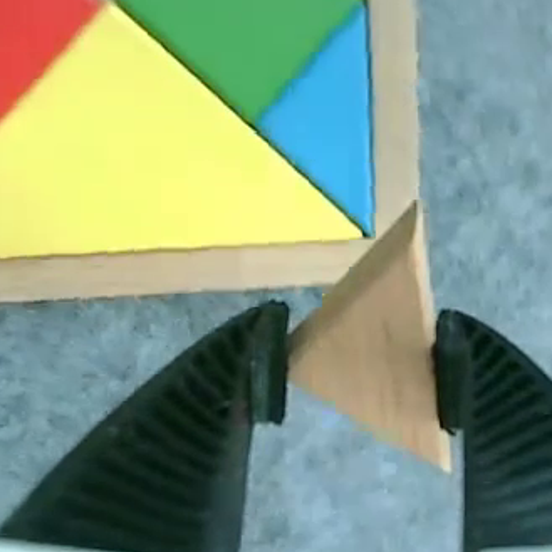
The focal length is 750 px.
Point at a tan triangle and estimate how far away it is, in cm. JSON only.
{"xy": [378, 322], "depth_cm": 11.1}
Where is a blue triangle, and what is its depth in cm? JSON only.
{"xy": [329, 121], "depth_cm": 15.9}
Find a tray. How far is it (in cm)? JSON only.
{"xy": [386, 36], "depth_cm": 15.9}
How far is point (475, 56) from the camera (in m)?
0.17
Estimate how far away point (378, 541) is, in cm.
18.7
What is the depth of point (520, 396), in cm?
10.1
